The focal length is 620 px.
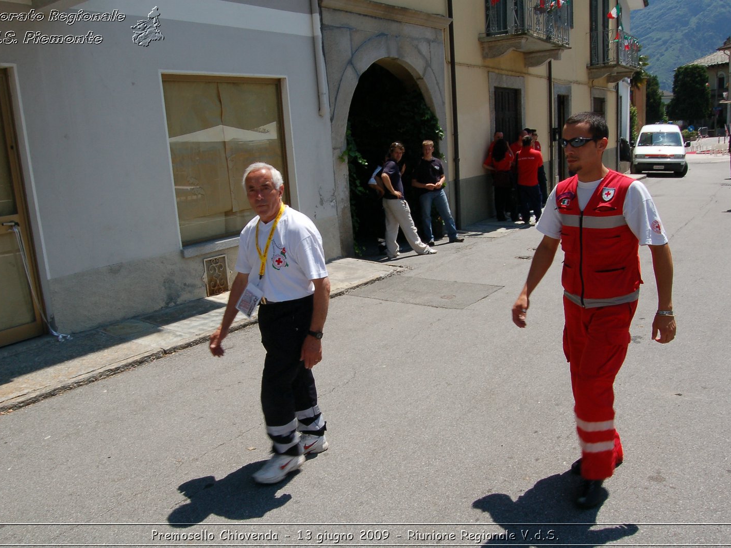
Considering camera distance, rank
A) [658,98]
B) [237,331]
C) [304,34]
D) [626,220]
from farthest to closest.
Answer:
[658,98] → [304,34] → [237,331] → [626,220]

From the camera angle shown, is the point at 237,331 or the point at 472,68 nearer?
the point at 237,331

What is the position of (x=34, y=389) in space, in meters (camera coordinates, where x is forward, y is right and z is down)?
(4.86, -2.60, 0.91)

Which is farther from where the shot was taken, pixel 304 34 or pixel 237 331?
pixel 304 34

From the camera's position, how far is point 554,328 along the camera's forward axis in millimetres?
5996

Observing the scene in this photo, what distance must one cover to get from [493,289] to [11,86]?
5591mm

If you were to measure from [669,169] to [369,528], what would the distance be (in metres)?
23.8

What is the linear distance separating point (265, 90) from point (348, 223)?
2375mm

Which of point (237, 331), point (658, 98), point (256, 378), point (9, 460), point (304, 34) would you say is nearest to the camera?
point (9, 460)

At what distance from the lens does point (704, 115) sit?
75157 mm

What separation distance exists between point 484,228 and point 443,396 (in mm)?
8729

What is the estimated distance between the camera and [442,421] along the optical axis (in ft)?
13.5

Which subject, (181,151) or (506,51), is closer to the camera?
(181,151)

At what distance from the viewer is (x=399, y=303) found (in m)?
7.28

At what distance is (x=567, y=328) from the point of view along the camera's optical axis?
333 centimetres

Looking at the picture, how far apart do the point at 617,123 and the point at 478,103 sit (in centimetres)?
1360

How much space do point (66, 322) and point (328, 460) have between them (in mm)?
3652

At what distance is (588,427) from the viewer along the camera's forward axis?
10.1 ft

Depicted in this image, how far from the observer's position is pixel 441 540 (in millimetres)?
2882

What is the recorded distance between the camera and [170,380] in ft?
16.8

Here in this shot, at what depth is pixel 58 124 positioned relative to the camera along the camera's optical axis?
5.93 meters

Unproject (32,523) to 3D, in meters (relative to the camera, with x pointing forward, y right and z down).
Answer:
(3.18, -1.71, 1.28)

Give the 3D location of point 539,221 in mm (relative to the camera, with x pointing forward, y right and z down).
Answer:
(3413, 947, -284)
